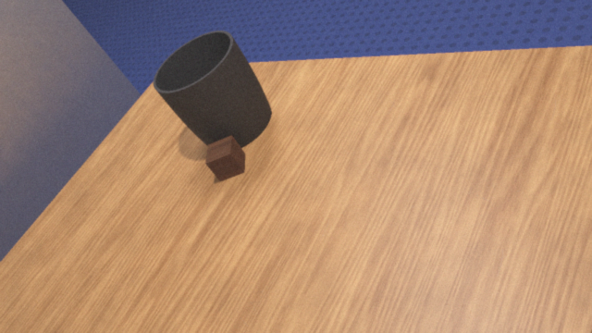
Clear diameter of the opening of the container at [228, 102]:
4.5 inches
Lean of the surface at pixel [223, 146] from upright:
90 deg
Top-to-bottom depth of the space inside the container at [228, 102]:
4.4 inches
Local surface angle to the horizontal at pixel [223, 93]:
89 deg
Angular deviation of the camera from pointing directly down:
52 deg
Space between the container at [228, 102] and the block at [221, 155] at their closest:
0.4 inches
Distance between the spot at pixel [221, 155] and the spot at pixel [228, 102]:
2.7 inches
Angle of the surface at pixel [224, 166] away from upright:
0 deg
